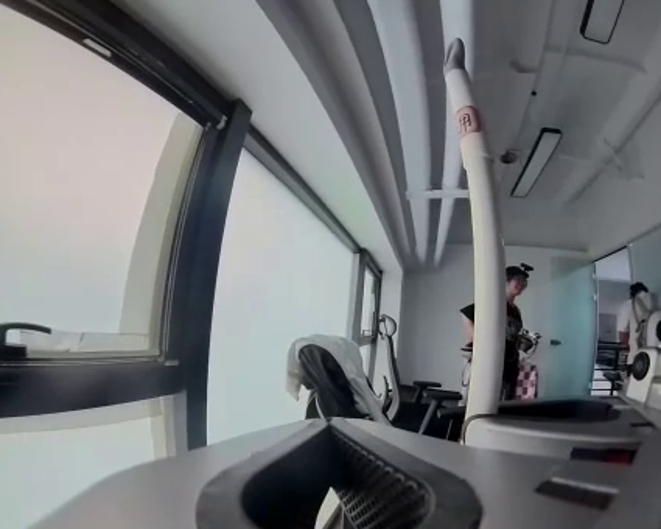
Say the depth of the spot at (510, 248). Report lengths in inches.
121.7 in

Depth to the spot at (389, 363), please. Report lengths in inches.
54.7 in

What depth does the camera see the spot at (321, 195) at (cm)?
133.0 cm

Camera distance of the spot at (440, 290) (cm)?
312.2 cm

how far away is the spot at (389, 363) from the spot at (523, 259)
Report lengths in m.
3.059 m

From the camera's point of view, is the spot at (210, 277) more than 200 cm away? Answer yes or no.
no

